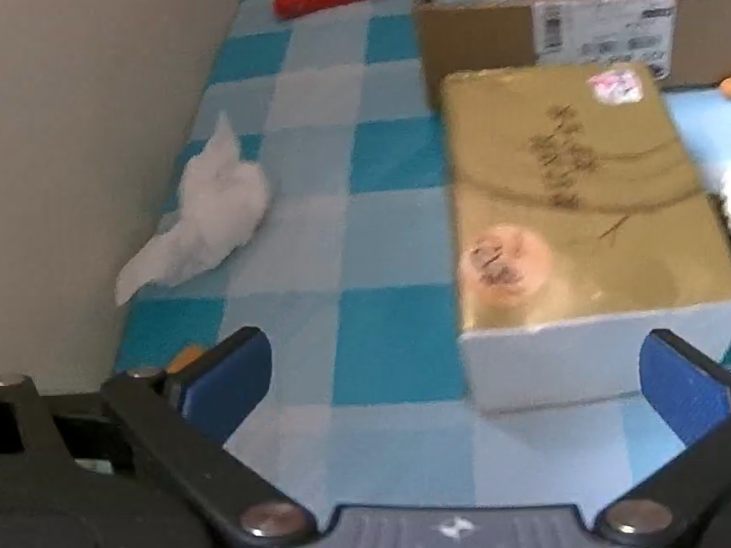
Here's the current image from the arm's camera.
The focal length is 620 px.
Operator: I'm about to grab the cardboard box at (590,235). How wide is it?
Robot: Just about 3.6 inches.
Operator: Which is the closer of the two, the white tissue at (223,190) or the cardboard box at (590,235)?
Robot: The cardboard box.
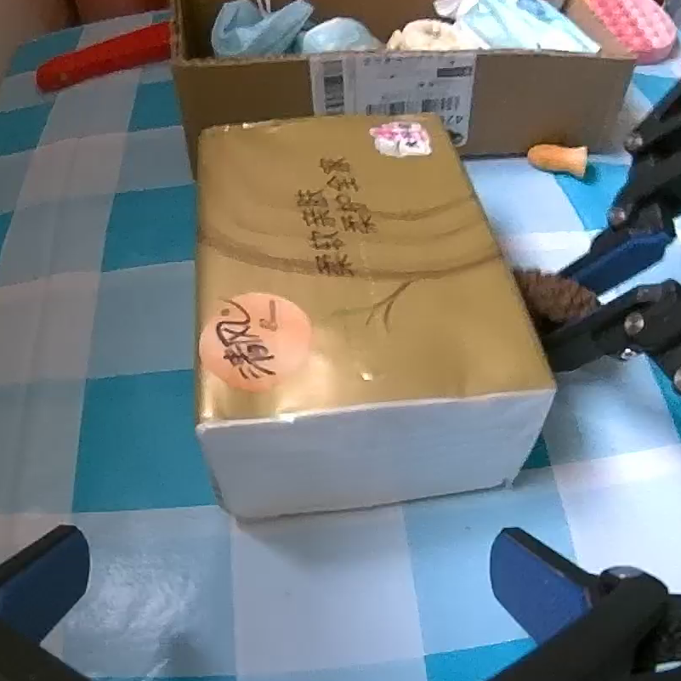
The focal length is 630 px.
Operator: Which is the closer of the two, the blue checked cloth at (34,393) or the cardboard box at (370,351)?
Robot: The cardboard box.
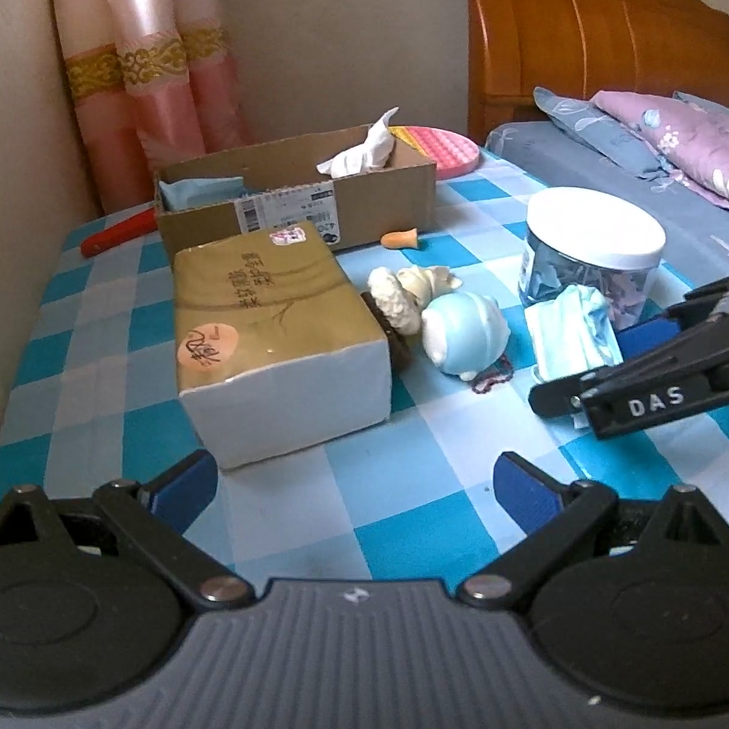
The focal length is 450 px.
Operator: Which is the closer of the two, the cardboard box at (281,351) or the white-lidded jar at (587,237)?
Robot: The cardboard box.
